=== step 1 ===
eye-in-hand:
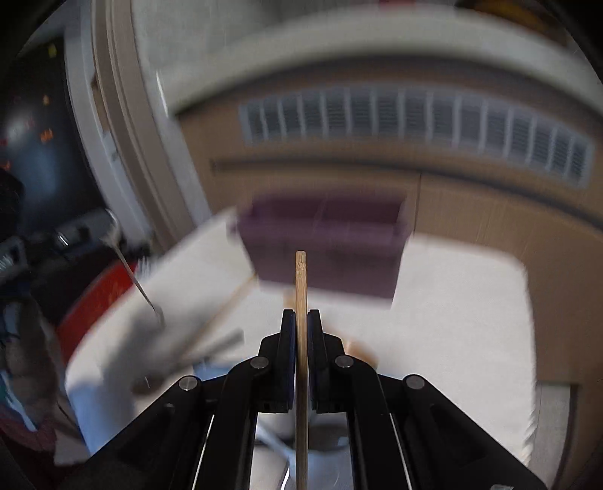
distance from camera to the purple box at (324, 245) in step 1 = 0.22 metres
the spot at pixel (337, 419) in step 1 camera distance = 0.17 metres
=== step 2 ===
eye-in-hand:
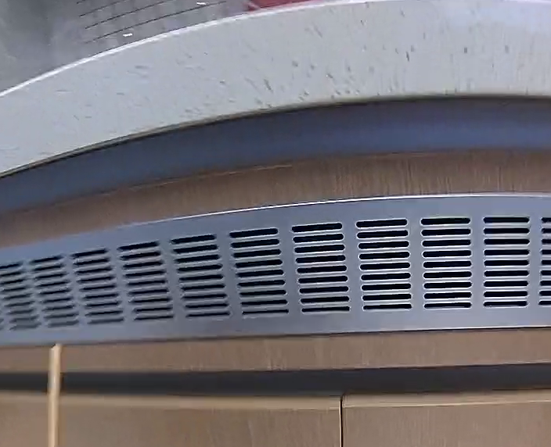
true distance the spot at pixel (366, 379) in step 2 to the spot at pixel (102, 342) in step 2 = 0.19 metres
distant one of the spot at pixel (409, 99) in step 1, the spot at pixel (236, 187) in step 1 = the spot at pixel (236, 187) in step 1
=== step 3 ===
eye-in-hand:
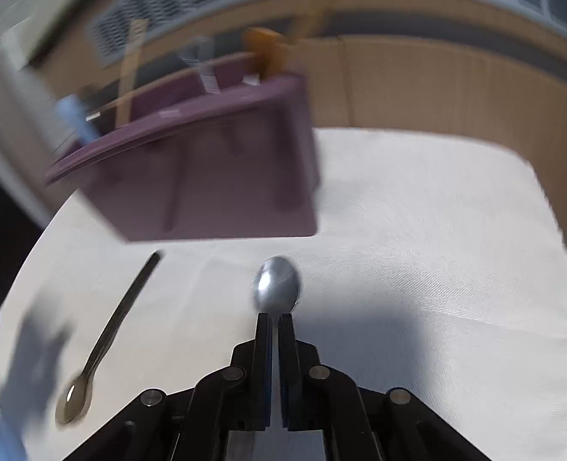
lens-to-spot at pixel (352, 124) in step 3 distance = 0.25 metres
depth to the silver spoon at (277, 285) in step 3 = 0.14 metres
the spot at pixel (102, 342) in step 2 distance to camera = 0.32 metres
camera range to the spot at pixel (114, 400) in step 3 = 0.11 metres
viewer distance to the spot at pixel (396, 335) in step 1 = 0.22 metres
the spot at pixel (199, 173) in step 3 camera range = 0.14 metres
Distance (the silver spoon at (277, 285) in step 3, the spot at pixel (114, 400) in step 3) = 0.13 metres
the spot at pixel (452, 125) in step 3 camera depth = 0.21 metres
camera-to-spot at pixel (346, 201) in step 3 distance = 0.18 metres
